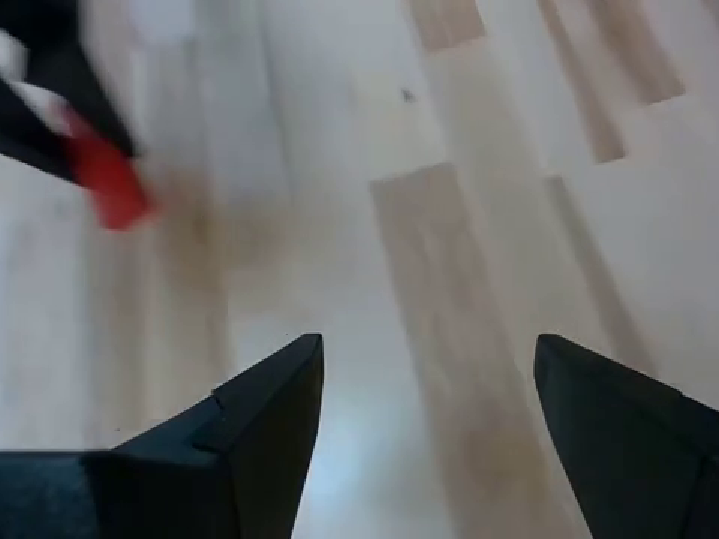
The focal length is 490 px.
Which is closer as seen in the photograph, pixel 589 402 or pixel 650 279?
pixel 589 402

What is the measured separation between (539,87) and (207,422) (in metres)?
0.26

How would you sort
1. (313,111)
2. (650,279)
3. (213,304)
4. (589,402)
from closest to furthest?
(589,402)
(650,279)
(213,304)
(313,111)

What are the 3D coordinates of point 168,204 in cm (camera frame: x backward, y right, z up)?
(-28.6, -11.0, 3.7)

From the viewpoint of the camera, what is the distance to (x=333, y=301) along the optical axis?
0.813 feet

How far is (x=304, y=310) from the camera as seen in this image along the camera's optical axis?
0.818 feet

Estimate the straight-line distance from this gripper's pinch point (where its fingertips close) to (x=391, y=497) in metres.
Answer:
0.13

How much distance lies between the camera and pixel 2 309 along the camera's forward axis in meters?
0.28

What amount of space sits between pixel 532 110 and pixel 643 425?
23.0 cm

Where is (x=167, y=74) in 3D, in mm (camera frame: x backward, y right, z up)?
(-319, -123, 125)

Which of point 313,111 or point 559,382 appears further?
point 313,111

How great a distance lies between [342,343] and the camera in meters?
0.24

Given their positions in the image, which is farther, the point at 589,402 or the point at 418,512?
the point at 418,512

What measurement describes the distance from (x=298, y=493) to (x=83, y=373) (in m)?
0.22

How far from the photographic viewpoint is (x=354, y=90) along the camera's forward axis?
28.7 cm

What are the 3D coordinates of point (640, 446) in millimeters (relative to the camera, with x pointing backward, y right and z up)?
(-67, 40, -26)

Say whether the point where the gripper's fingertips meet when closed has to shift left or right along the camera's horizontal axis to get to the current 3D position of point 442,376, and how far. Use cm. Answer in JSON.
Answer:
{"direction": "right", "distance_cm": 2.3}

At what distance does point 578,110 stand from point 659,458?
23.6 centimetres

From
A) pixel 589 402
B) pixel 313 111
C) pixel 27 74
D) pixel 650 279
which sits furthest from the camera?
pixel 313 111

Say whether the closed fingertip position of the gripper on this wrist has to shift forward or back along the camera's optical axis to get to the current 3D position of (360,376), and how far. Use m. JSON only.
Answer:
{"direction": "forward", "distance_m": 0.124}

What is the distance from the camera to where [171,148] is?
29.8cm

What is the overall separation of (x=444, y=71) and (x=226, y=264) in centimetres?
16.5

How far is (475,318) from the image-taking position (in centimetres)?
23.1

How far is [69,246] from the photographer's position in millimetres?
290

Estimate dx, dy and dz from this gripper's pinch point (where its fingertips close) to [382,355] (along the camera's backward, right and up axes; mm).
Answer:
(-126, -5, -21)

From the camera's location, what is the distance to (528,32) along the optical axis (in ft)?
0.91

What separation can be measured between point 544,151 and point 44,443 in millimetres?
299
